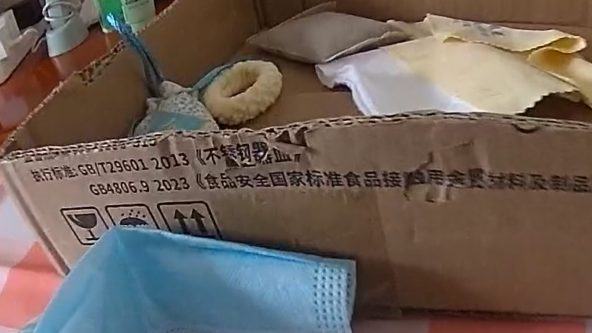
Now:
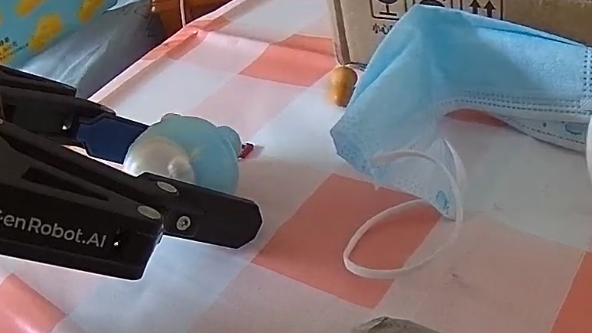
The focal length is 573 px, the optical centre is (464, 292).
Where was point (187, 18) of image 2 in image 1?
out of view
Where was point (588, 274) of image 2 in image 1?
out of view
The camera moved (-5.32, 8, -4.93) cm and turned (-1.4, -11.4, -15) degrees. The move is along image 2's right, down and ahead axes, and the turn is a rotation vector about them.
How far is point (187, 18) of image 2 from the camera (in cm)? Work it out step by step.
Same point in image 1: out of view, so can't triangulate
Estimated depth ≈ 58.1 cm
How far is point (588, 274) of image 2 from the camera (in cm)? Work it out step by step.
Same point in image 1: out of view, so can't triangulate
Estimated depth ≈ 19.6 cm
